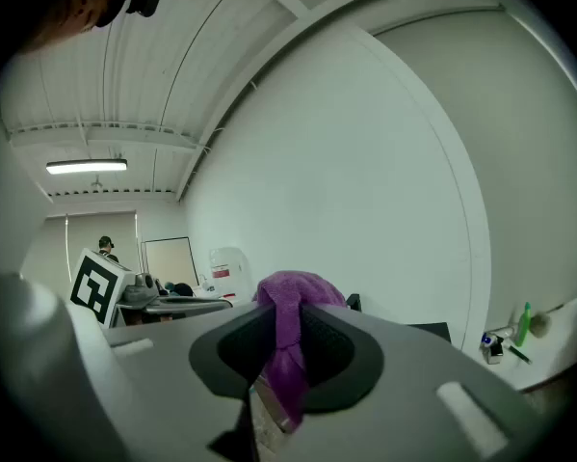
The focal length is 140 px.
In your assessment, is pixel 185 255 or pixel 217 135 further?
pixel 185 255

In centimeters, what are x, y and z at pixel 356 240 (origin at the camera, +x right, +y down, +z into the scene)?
(33.3, 4.7, 66.5)

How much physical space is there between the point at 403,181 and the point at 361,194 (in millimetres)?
193

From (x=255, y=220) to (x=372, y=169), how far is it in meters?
0.918

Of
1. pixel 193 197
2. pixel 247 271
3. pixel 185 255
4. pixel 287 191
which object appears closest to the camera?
pixel 287 191

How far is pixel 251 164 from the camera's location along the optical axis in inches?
45.98

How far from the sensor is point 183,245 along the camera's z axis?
3.059 metres

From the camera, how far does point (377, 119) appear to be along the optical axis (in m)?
0.516

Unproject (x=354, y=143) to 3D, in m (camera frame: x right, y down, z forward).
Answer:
(0.323, -0.433, 0.610)

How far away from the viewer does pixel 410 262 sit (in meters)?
0.505

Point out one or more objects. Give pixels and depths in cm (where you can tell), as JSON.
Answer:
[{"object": "cloth", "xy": [291, 309]}, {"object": "faucet", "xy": [354, 301], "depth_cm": 58.5}]

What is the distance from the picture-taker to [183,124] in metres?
1.445

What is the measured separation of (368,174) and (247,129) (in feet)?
3.919

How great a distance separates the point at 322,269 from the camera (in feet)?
2.665

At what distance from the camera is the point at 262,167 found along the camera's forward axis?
1.080 m

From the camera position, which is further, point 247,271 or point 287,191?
point 247,271

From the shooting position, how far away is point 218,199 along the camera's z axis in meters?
1.680

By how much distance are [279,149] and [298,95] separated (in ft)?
1.351
